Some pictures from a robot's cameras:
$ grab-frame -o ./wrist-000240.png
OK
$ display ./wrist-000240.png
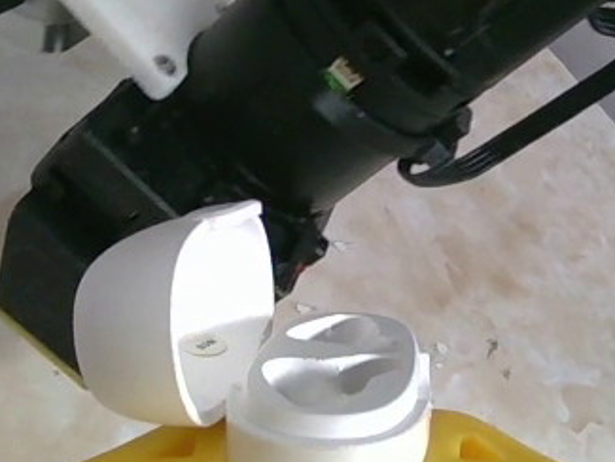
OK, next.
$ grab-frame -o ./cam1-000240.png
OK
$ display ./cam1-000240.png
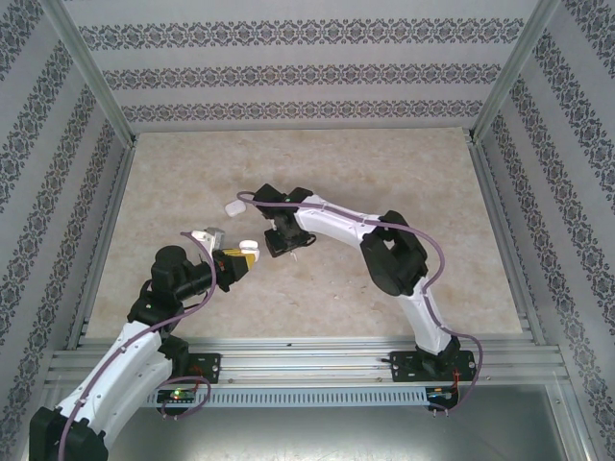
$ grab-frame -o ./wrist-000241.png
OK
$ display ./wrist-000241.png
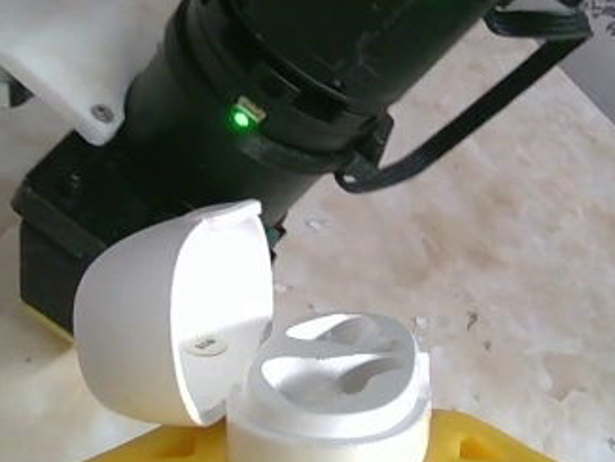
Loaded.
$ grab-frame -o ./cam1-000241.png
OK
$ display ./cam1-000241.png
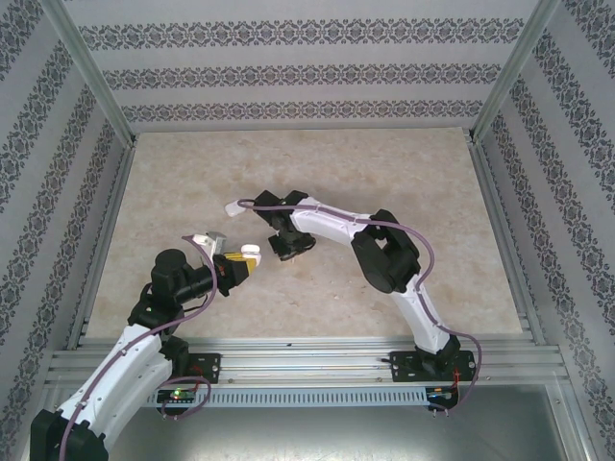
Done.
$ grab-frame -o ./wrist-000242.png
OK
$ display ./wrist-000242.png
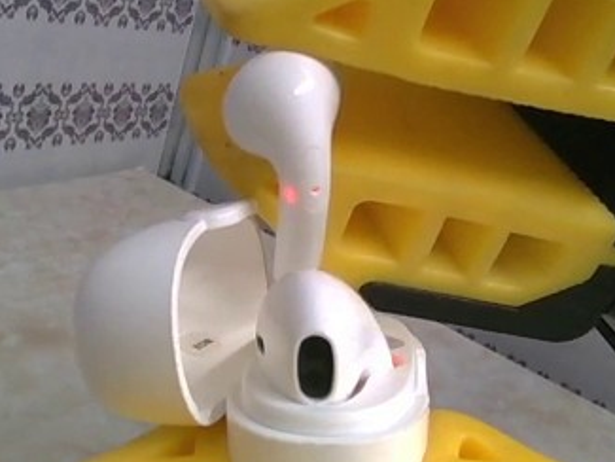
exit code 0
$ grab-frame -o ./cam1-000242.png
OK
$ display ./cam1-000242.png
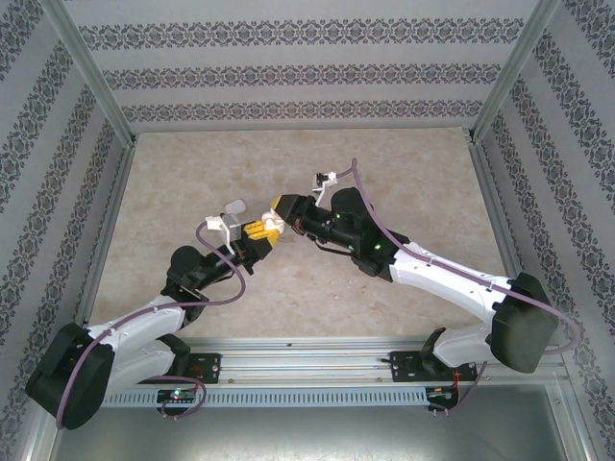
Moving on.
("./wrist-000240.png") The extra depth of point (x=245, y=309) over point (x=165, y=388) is 2.1 centimeters.
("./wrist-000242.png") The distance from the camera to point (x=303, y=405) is 7.2 centimeters.
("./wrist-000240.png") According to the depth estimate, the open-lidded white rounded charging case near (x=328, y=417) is 7.0 centimeters from the camera.
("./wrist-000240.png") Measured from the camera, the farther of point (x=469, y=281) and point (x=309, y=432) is point (x=469, y=281).
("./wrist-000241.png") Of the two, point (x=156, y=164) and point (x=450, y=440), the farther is point (x=156, y=164).
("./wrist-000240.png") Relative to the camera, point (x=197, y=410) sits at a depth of 7.7 centimeters.
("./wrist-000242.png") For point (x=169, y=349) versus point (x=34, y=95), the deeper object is point (x=34, y=95).
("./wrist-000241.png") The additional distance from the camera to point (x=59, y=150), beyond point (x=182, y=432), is 10.6 centimeters.
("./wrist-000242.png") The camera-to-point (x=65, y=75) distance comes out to 76.1 centimeters.
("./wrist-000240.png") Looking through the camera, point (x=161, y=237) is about 7.8 centimeters away.
